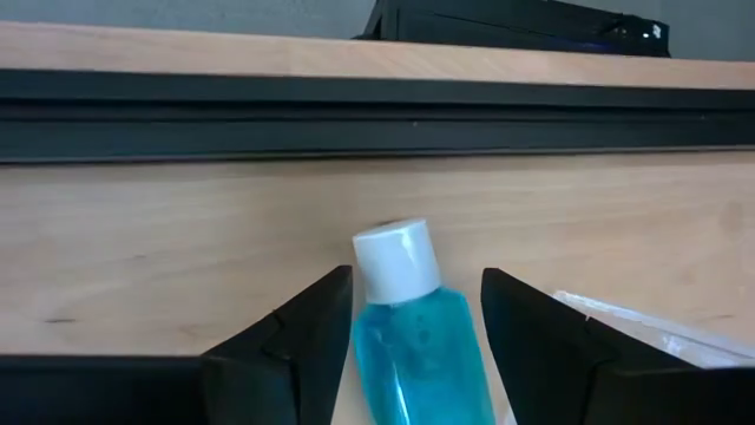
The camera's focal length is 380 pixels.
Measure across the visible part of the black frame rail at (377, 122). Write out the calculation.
Actual size ≈ 2.2 cm
Edges: (377, 79), (377, 155)
Size in the image = 155 − 79 = 76 px
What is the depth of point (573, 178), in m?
0.132
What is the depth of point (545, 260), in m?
0.130
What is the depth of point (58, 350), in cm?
9.8
